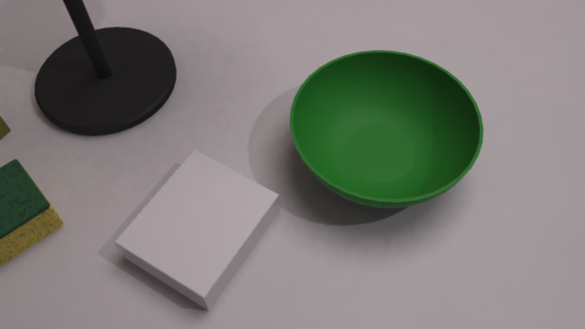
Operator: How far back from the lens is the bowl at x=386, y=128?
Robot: 56.2 centimetres.
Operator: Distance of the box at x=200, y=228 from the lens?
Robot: 47.3 centimetres.
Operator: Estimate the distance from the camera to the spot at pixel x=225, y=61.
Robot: 62.3 centimetres.
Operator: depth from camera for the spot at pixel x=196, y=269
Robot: 45.3 centimetres.
